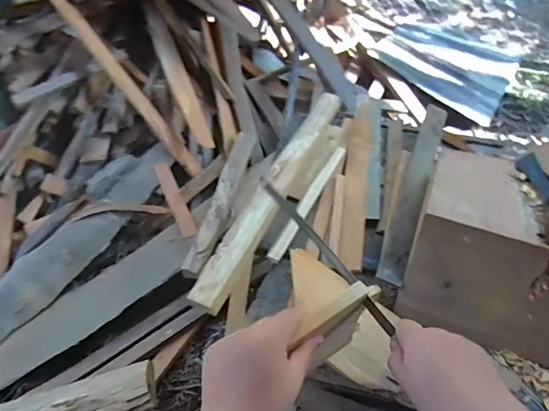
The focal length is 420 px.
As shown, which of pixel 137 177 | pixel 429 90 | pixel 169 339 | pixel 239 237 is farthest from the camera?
pixel 429 90

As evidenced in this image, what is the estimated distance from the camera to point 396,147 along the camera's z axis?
3.207 feet

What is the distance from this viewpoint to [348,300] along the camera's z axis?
0.417 meters

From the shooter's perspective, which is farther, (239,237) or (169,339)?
(169,339)

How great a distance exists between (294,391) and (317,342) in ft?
0.188

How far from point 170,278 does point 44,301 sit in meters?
0.343

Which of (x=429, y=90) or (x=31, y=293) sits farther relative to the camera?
(x=429, y=90)

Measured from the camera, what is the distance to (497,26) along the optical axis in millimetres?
2283

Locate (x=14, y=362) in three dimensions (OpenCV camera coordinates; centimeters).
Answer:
(-69.9, 43.5, 128.8)

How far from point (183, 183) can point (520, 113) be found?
153.6cm

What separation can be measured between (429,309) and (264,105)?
1.210 metres

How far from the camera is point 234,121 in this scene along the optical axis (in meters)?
1.684

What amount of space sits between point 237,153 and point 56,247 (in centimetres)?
63.7

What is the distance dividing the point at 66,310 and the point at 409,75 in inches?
63.52

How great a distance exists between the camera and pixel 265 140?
1.678 meters

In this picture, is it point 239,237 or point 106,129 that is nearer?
point 239,237

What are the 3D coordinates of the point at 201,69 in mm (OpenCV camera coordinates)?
(-273, -534, 1741)

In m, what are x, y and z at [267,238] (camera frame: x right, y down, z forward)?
(-0.009, 0.071, 0.900)

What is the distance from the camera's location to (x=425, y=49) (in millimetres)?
2024

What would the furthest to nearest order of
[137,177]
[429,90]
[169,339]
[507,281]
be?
[429,90]
[137,177]
[169,339]
[507,281]

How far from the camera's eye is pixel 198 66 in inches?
68.53

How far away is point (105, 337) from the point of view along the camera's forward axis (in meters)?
1.414

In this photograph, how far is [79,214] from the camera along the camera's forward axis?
1465 mm
